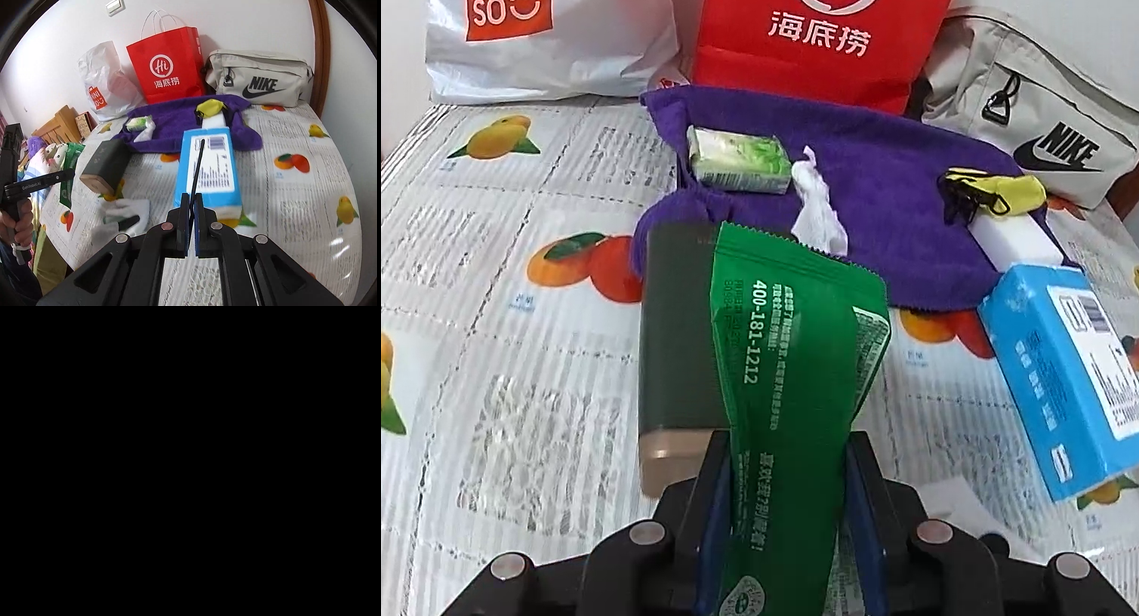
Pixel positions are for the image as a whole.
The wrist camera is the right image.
<question>What's the as-the-crow-flies distance from the dark box at 674,346 to the desk at 441,332 in millimeters?</question>
<answer>157 mm</answer>
<question>Looking at this photo, what's the depth of the green foil packet at 795,407 in millimeters?</question>
<answer>112 mm</answer>
<question>Need to know how much deeper the purple towel at 870,181 is than point 417,507. Answer in millimeters.</question>
<answer>227 mm</answer>
